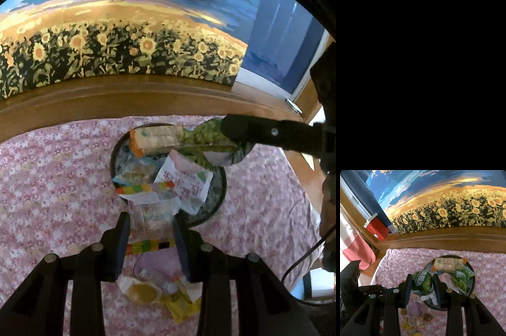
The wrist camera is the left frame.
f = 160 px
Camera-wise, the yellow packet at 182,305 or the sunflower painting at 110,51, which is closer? The yellow packet
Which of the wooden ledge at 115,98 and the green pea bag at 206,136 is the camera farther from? The wooden ledge
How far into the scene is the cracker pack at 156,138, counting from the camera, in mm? 230 millimetres
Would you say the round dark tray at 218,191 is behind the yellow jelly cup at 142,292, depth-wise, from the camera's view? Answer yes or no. Yes
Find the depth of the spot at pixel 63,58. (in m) 0.158 metres
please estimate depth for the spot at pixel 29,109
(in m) 0.157 metres
